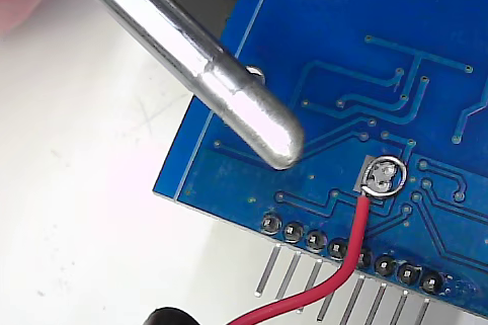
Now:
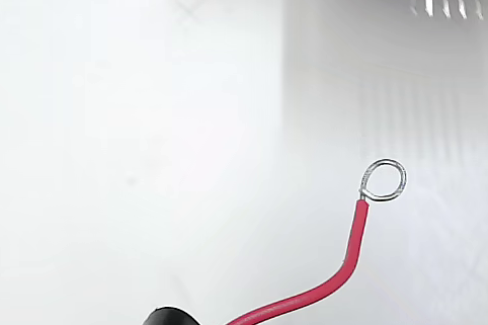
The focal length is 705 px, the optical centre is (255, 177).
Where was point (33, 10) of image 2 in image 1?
[19, 71]
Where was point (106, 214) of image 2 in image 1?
[18, 312]
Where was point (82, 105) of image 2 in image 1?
[27, 195]
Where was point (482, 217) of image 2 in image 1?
out of view
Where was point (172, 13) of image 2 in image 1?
[131, 120]
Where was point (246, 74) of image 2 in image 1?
[173, 218]
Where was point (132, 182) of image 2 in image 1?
[44, 291]
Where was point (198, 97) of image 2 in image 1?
[122, 228]
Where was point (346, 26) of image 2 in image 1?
hidden
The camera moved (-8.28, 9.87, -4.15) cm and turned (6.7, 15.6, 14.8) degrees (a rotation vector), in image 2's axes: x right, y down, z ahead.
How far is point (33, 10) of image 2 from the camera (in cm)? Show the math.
In image 1: (19, 71)
Lens distortion: too large to triangulate
Estimated depth ~ 29.5 cm
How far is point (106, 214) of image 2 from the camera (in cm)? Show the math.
In image 1: (18, 312)
Lens distortion: too large to triangulate
Estimated depth ~ 25.9 cm
